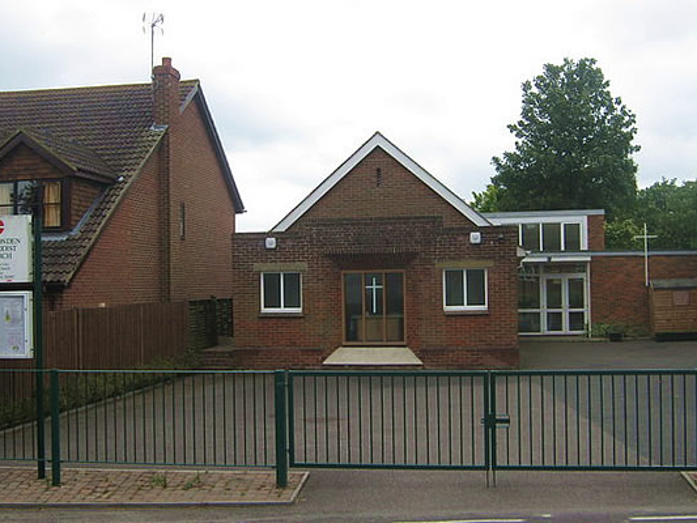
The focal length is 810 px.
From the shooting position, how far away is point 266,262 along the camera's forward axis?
21001 millimetres

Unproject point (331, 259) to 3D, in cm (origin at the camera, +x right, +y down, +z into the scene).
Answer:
(-44, -5, 2086)

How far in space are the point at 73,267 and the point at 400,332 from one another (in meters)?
8.33

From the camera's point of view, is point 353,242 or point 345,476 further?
point 353,242

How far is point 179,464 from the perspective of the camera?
8793 millimetres

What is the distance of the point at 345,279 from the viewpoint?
2103 cm

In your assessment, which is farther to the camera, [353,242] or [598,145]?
[598,145]

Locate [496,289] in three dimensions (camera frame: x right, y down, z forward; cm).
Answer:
(364, 69, 2012)

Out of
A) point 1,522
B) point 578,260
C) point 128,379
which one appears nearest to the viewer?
point 1,522

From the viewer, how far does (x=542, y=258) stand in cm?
2851

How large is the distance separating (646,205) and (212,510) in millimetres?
67010

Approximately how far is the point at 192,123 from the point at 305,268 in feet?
21.2

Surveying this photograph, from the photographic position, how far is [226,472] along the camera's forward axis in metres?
9.16

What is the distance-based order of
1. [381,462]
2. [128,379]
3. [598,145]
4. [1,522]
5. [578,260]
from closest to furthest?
1. [1,522]
2. [381,462]
3. [128,379]
4. [578,260]
5. [598,145]

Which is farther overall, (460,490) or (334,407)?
(334,407)

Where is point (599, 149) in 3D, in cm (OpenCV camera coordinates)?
(1524, -679, 4971)

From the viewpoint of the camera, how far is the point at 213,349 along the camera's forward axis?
21604mm

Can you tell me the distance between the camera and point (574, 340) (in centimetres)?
2864

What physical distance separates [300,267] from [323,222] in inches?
50.9

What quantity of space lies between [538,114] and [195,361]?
120ft

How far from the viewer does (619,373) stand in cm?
836

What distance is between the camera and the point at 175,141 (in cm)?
2252

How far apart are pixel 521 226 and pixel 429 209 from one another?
9211mm
